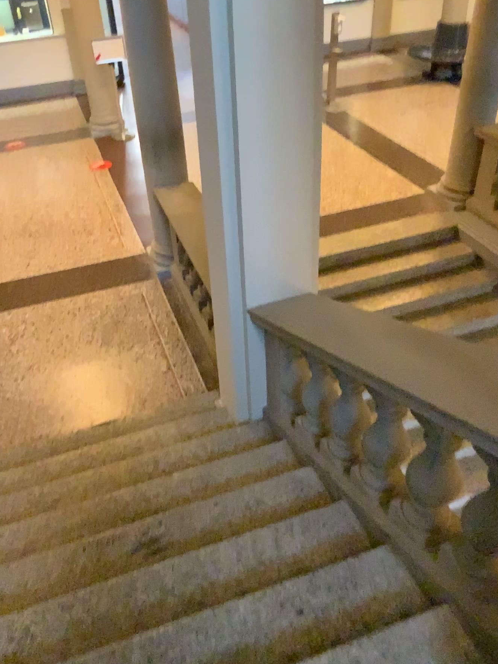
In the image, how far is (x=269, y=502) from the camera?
2.78 meters

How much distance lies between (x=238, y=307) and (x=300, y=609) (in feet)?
4.95

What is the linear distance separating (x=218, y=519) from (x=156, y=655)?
817 millimetres

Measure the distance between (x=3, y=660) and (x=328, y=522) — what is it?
130 cm

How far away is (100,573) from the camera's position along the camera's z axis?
2.44 metres

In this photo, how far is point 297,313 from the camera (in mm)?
2709

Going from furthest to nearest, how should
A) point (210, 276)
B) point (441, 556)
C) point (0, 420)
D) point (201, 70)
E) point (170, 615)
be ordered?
point (0, 420) → point (210, 276) → point (201, 70) → point (170, 615) → point (441, 556)

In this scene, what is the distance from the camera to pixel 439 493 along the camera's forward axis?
1.90 meters

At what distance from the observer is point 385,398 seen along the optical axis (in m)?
1.86

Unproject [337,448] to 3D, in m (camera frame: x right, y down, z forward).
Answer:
(0.40, 0.53, 2.70)

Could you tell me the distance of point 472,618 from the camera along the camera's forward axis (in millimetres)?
1746

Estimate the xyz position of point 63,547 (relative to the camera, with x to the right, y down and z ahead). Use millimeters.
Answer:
(-833, 967, 2675)

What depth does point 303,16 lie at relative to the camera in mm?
2344

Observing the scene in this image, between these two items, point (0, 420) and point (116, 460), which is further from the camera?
point (0, 420)

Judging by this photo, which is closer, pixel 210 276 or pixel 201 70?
pixel 201 70

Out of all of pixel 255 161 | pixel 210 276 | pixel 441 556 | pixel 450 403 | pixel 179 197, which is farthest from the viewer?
pixel 179 197

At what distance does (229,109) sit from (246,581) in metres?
1.89

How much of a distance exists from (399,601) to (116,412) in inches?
108

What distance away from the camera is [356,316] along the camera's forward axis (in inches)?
101

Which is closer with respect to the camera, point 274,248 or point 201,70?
point 201,70

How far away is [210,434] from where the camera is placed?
364 cm

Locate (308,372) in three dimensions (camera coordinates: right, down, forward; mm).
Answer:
(301, 205, 3018)

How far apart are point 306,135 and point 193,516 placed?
1.79 meters
